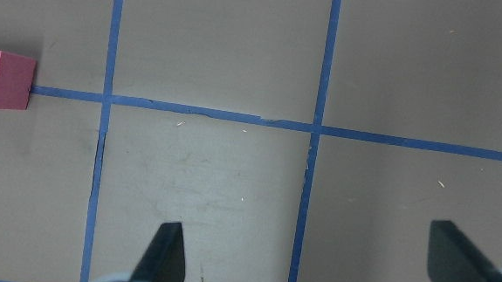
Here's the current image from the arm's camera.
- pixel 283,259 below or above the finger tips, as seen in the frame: below
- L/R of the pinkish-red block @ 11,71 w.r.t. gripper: left
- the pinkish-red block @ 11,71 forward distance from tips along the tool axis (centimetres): 28
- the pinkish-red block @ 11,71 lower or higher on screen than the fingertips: higher
